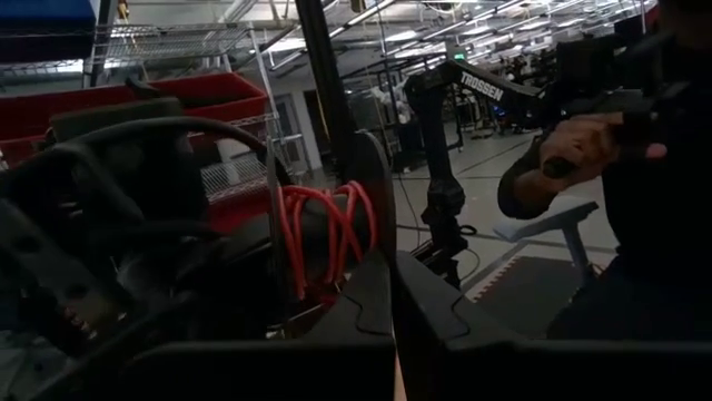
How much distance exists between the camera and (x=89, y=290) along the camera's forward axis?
127mm

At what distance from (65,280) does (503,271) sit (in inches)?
93.85

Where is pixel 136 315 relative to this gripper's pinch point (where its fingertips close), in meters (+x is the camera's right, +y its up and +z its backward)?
(-0.089, -0.021, -0.017)

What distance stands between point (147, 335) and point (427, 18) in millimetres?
5908

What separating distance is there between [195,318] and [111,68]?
5.156 metres

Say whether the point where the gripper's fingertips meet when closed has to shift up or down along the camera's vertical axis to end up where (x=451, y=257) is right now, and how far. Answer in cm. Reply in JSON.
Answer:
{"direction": "down", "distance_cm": 10.6}

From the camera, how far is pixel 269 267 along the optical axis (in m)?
0.172

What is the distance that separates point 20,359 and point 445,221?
10.126 ft

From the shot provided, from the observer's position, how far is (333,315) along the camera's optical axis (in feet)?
0.216

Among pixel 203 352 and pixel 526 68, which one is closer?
pixel 203 352

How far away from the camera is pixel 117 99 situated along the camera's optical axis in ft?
5.704

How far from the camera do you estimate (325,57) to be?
2.000 ft

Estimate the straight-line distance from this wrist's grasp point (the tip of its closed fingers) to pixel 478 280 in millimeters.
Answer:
2278

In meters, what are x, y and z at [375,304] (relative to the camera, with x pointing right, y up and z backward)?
(0.003, -0.020, -0.070)

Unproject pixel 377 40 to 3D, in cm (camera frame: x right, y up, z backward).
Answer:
(28.4, 237.5, -523.2)

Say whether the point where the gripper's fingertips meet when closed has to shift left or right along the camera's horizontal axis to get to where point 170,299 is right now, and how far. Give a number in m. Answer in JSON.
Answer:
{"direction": "left", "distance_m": 0.080}

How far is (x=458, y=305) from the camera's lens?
7.0cm

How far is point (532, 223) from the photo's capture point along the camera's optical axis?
2.738ft

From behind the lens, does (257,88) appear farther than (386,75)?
No

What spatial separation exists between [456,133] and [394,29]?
75.04 inches

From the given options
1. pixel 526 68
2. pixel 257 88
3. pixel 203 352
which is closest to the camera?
pixel 203 352

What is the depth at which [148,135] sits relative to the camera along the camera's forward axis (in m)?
0.188

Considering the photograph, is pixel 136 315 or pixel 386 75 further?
pixel 386 75

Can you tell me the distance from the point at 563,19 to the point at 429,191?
575.0cm

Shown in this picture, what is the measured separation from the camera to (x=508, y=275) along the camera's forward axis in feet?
7.149

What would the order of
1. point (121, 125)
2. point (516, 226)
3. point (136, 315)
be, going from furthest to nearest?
point (516, 226), point (121, 125), point (136, 315)

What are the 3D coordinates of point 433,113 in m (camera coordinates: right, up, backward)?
(0.165, 0.199, -0.792)
